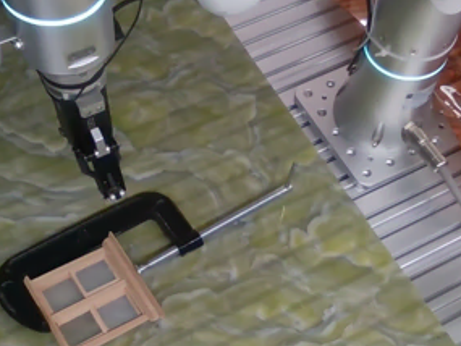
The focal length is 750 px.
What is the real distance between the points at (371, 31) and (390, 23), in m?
0.060
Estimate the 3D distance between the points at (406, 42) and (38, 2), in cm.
56.1
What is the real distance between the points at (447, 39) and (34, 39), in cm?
59.1
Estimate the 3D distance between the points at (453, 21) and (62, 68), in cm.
55.2
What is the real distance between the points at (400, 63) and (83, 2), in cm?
54.6
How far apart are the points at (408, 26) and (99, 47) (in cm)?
47.0
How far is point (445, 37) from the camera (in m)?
1.022
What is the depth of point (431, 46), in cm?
102.6
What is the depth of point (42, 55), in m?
0.720
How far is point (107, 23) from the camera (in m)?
0.724
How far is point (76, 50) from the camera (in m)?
0.715
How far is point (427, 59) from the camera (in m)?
1.049
